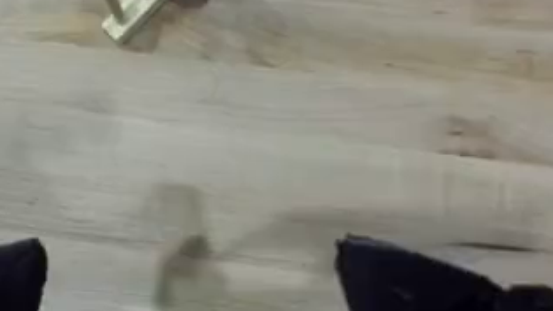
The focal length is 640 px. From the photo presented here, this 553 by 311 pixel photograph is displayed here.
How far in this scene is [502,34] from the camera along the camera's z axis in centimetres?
46.9

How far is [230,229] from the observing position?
17.12 inches

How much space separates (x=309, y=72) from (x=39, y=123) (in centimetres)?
19.1

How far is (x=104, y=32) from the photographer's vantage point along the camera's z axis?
1.472 feet

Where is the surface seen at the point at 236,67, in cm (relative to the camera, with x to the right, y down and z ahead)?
(-2.9, -6.1, 45.2)

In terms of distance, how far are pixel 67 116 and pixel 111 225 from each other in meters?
0.08

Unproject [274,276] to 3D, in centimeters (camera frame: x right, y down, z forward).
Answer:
(-0.2, 8.2, 43.2)

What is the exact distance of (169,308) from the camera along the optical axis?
1.390 feet

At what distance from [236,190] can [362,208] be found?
86mm

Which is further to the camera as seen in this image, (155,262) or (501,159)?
(501,159)

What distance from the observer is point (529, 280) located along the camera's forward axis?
446 mm

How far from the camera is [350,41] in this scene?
46.1 centimetres

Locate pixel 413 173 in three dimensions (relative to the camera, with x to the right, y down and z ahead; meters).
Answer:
(0.090, 0.013, 0.450)

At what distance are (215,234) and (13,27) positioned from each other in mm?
206

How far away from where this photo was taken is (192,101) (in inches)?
17.57

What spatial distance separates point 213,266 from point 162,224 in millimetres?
45

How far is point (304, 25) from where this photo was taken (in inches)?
18.12

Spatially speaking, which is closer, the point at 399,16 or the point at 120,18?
the point at 120,18

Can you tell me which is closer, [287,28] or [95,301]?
[95,301]

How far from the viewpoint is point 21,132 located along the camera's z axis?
1.424ft

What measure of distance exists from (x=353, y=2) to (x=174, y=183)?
0.18 meters
